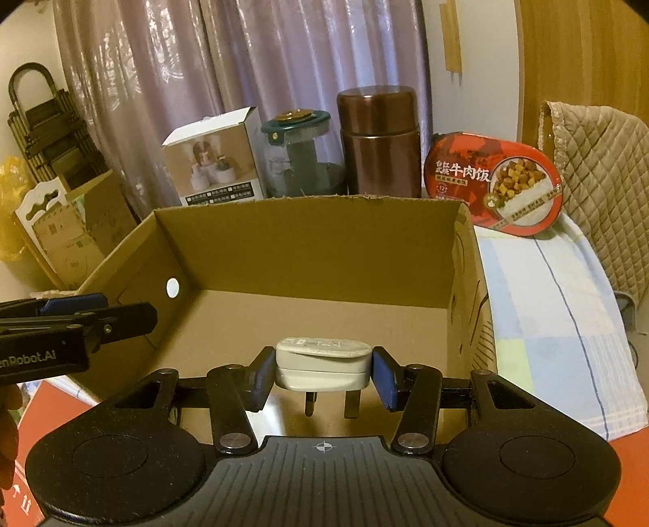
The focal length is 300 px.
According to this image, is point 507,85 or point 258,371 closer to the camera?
point 258,371

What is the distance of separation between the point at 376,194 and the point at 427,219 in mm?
191

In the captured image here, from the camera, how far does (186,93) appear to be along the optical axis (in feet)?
3.66

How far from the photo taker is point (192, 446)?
0.05 metres

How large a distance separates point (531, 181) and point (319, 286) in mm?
313

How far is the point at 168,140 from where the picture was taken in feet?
1.23

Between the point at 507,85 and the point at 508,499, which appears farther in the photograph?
the point at 507,85

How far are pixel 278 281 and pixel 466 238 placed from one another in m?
0.21

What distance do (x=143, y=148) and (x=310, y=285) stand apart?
1.54 metres

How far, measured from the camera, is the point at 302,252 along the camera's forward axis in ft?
0.97

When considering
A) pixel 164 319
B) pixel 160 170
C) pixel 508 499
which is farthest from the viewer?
pixel 160 170

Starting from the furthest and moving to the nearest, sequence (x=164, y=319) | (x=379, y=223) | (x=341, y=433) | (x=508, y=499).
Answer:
(x=164, y=319) → (x=379, y=223) → (x=341, y=433) → (x=508, y=499)

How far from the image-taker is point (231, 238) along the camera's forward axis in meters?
0.31

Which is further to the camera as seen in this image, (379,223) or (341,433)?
(379,223)

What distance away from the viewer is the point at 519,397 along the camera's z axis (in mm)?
68

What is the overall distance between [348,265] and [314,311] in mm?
69

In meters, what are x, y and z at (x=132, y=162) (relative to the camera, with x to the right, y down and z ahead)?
(-1.070, -0.662, 1.363)

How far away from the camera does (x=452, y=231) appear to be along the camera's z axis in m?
0.24

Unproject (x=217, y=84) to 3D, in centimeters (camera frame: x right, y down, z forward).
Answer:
(-46.0, -85.5, 106.3)

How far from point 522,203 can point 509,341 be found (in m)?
0.20

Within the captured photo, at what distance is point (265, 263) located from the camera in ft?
1.06

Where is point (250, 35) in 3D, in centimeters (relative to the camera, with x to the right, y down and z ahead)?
(-29.7, -99.4, 90.7)

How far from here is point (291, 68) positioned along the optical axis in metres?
1.04
